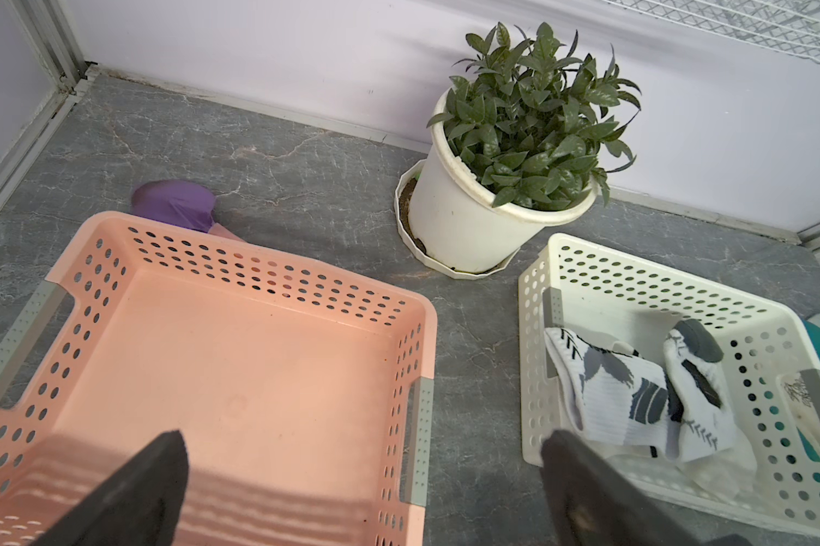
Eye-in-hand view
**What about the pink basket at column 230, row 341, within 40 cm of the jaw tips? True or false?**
true

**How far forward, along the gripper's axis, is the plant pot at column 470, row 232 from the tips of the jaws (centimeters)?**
Estimated 26.9 cm.

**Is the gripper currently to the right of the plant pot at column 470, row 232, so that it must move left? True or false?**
false

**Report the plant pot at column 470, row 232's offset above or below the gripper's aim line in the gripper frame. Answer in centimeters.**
For the arm to point straight at the plant pot at column 470, row 232, its up/down shift in the end effector's frame is 6.7 cm down.

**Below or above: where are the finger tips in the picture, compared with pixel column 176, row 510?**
The finger tips appear above pixel column 176, row 510 in the picture.

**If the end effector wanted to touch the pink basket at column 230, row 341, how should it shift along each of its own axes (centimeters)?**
Go 12.0 cm left, 14.7 cm down and 21.1 cm forward.

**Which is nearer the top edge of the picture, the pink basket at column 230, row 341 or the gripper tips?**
The pink basket at column 230, row 341 is nearer the top of the picture than the gripper tips.

